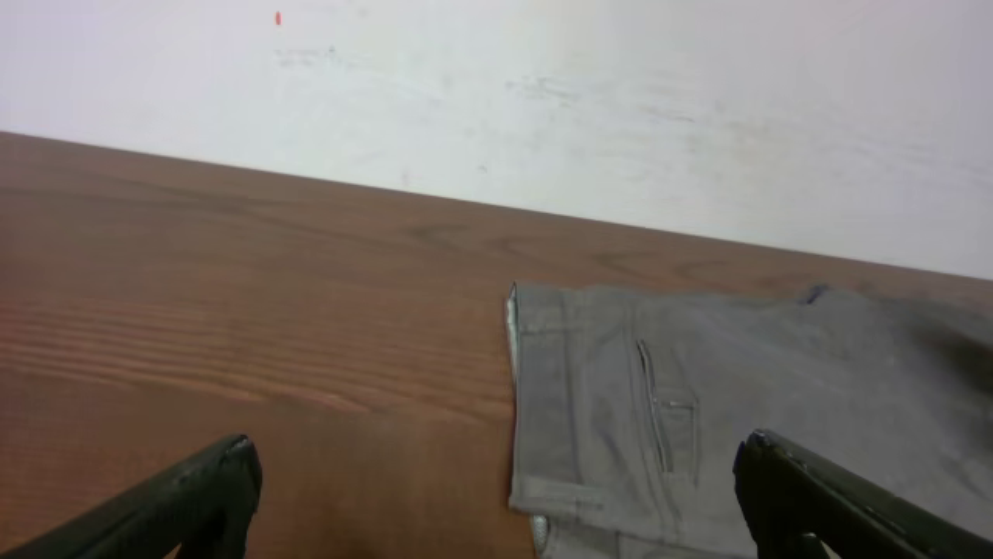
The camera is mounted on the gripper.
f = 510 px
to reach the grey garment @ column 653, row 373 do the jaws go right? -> yes
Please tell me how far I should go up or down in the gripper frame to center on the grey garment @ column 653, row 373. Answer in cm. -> It's 16.8 centimetres down.
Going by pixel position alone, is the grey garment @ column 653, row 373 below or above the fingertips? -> The grey garment @ column 653, row 373 appears above the fingertips in the picture.
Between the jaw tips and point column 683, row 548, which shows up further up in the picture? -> In the picture, the jaw tips appear further up.
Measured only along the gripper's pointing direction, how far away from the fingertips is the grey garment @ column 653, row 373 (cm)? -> Something like 25.4 centimetres.
